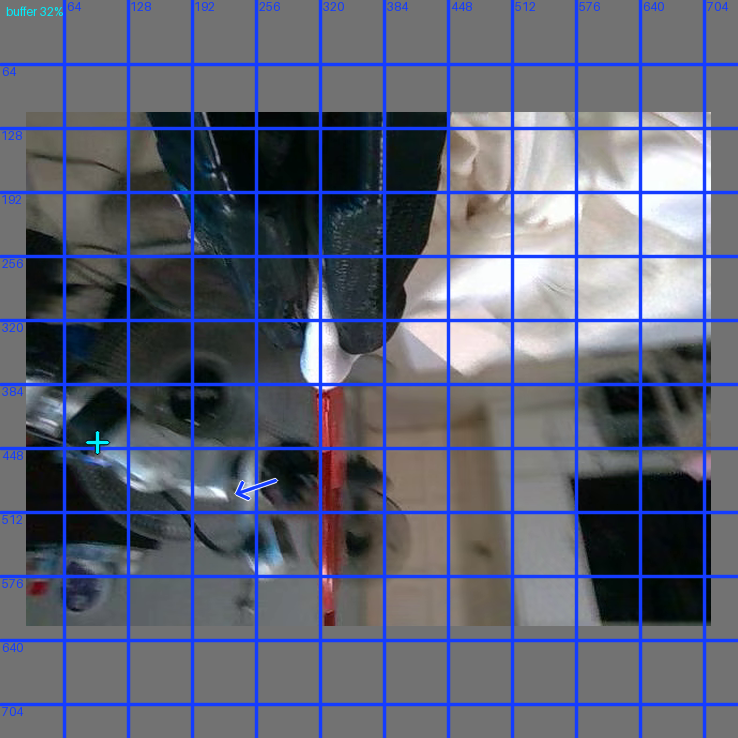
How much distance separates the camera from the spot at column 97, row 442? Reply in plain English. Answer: It's roughly 38.6 centimetres from the lens.
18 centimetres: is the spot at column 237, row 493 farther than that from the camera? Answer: Yes
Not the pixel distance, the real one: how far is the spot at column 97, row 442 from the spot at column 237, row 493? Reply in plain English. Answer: Approximately 13.4 centimetres.
